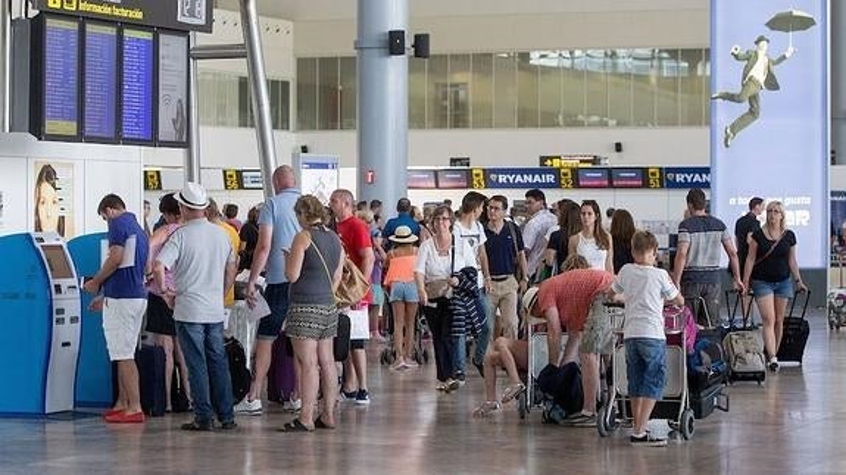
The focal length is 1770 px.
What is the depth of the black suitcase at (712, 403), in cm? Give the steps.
Edges: (690, 407), (729, 396)
True size ≈ 29.2 cm
Size in pixels = √((729 − 690)² + (407 − 396)²) = 41 px
Distance from the camera = focal length × true size / size in pixels = 1770 × 29.2 / 41 = 1260.6 cm
